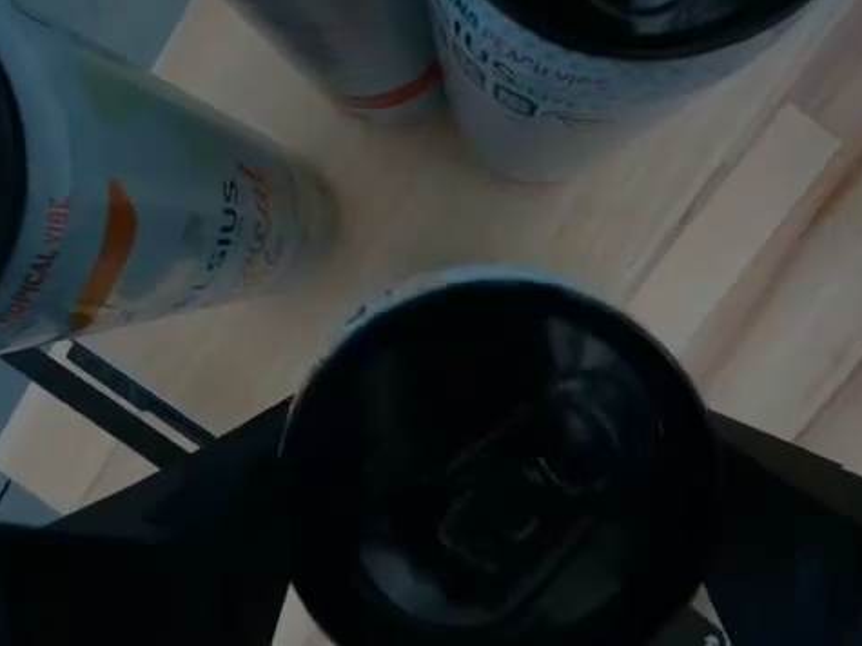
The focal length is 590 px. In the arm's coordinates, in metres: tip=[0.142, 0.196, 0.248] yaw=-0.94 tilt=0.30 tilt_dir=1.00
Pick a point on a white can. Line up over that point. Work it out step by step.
White can: pixel (175, 213)
Going straight down, the gripper lands at: (514, 325)
Error right in the image ≈ -0.058 m
Error up in the image ≈ 0.040 m
Image right, in the arm's axes = (cos(yaw), sin(yaw)) = (cos(-0.94), sin(-0.94)) = (0.590, -0.808)
Image up, in the arm's axes = (-sin(yaw), cos(yaw)) = (0.808, 0.590)
Move = error right × image right + error up × image up = -0.058 × (0.590, -0.808) + 0.040 × (0.808, 0.590) = (-0.002, 0.070) m
New position = tip + move = (0.142, 0.196) + (-0.002, 0.070) = (0.140, 0.266) m
Length of the move = √((-0.002)² + 0.070²) = 0.070 m
Lined up already (within 0.02 m)? 0.070 ≥ 0.02, so no
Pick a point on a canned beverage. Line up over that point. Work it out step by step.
Canned beverage: pixel (356, 39)
Going straight down, the gripper lands at: (514, 325)
Error right in the image ≈ -0.032 m
Error up in the image ≈ 0.080 m
Image right, in the arm's axes = (cos(yaw), sin(yaw)) = (cos(-0.94), sin(-0.94)) = (0.590, -0.808)
Image up, in the arm's axes = (-sin(yaw), cos(yaw)) = (0.808, 0.590)
Move = error right × image right + error up × image up = -0.032 × (0.590, -0.808) + 0.080 × (0.808, 0.590) = (0.046, 0.073) m
New position = tip + move = (0.142, 0.196) + (0.046, 0.073) = (0.188, 0.269) m
Length of the move = √(0.046² + 0.073²) = 0.086 m
Lined up already (within 0.02 m)? 0.086 ≥ 0.02, so no
